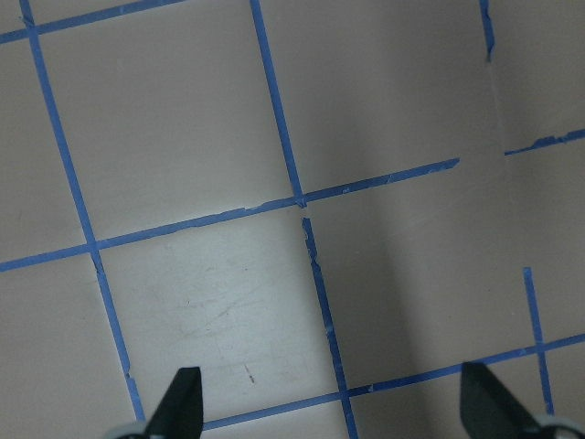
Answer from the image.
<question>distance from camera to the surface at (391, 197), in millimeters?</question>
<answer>485 millimeters or so.</answer>
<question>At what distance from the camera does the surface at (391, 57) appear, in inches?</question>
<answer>It's about 18.2 inches away.</answer>
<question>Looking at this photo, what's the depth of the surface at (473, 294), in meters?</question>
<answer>About 0.504 meters.</answer>
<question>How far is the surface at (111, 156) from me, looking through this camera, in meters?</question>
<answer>I'd estimate 0.470 meters.</answer>
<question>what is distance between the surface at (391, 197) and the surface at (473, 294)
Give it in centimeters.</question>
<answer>Around 15.3 centimeters.</answer>
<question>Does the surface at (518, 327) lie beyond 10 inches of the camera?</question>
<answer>Yep.</answer>
